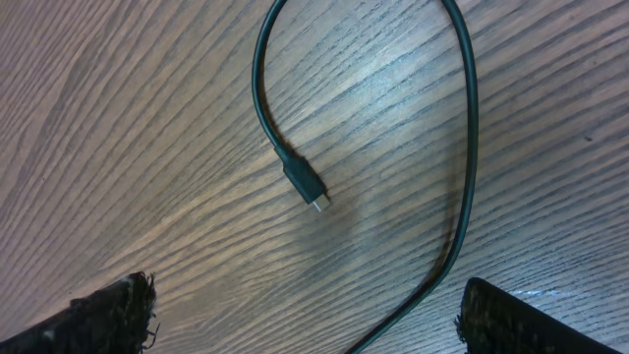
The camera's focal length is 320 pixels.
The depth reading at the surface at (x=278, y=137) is 17.3 cm.
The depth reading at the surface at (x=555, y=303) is 14.5 cm.
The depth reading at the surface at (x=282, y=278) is 19.2 cm.
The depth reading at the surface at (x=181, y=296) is 22.4 cm.
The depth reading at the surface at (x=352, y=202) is 16.7 cm.
